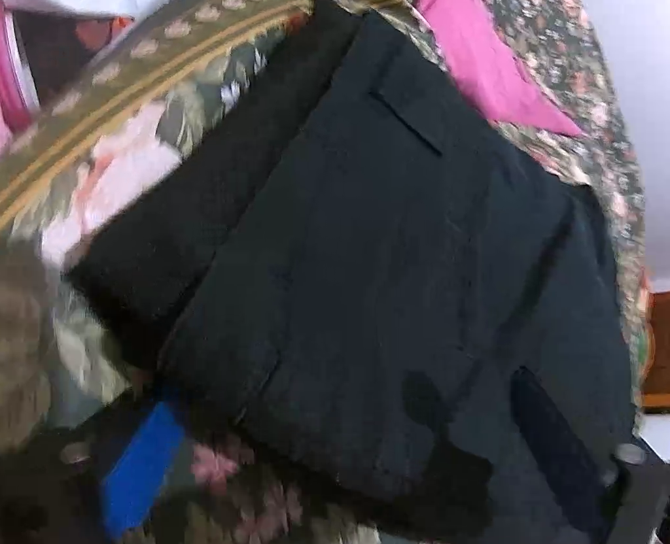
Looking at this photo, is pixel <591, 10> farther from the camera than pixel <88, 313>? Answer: yes
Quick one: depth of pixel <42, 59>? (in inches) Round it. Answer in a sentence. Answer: Its depth is about 6 inches.
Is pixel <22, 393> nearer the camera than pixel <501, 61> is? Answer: yes
